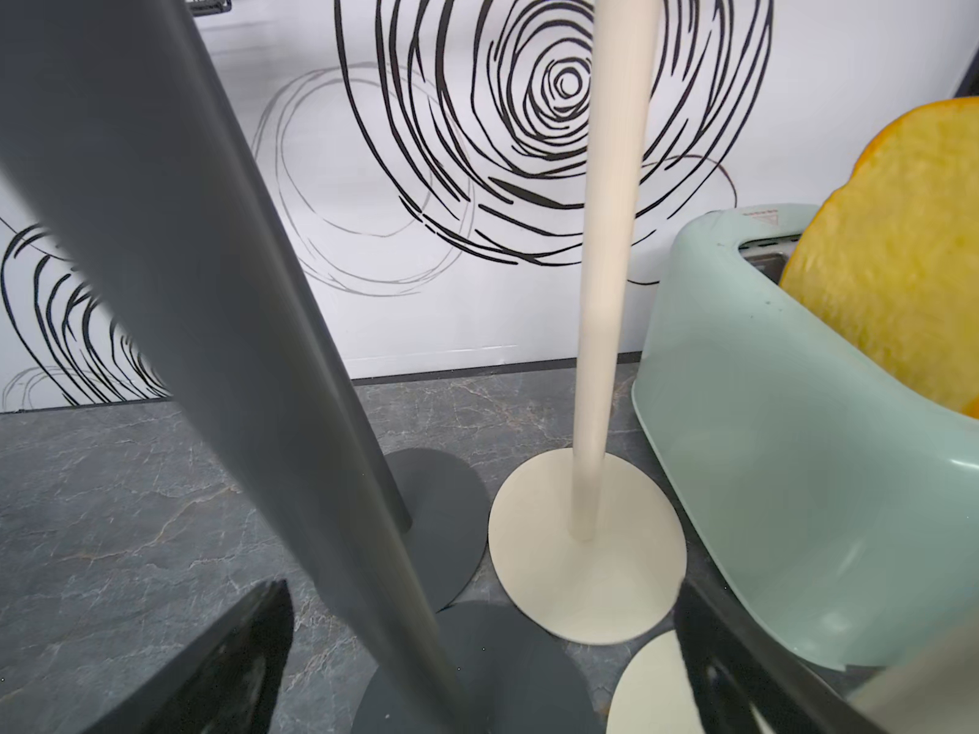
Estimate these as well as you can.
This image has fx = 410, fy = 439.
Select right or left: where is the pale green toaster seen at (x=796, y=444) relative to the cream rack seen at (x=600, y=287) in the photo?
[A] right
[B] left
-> A
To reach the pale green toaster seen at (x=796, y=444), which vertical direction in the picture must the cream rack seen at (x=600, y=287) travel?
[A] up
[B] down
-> B
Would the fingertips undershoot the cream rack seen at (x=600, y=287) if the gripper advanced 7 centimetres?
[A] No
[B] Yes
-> B
